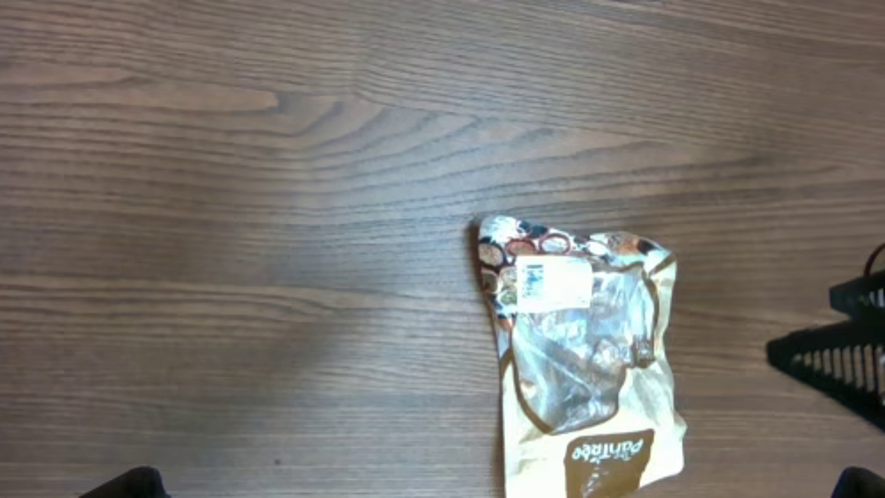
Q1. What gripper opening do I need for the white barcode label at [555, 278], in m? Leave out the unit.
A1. 0.038

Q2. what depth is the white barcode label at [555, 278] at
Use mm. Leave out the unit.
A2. 408

